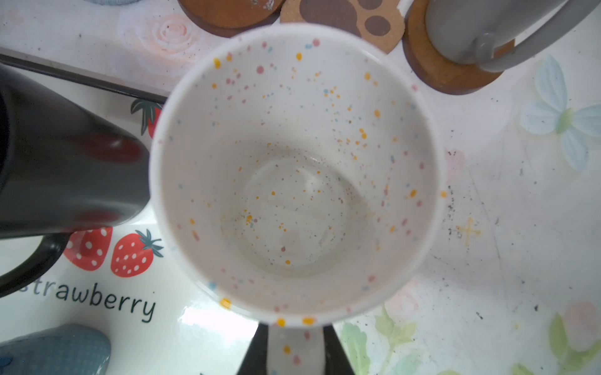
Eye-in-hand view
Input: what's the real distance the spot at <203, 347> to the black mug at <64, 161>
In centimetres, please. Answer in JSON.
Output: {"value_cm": 15.7}
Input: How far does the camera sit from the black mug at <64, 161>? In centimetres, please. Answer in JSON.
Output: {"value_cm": 10.3}
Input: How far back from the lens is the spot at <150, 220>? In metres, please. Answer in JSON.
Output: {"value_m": 0.179}
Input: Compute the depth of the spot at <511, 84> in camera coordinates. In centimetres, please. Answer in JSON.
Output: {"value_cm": 21.7}
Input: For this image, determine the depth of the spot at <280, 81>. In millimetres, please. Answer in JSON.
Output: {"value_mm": 87}
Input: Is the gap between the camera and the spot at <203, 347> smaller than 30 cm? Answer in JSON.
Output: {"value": true}
